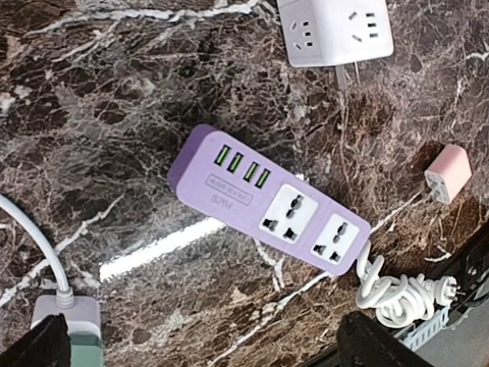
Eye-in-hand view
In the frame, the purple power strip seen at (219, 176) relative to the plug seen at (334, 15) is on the left.
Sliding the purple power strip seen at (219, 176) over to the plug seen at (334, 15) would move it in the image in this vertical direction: up.
